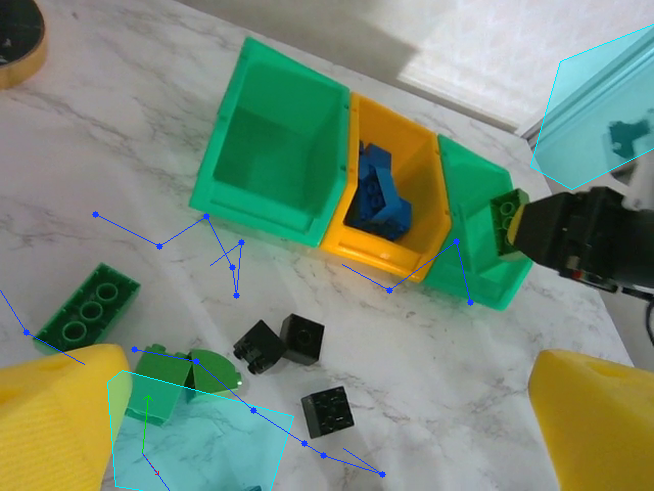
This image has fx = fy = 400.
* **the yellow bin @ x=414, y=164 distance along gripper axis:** 16.0 inches
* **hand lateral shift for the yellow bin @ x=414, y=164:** right: 3.9 inches
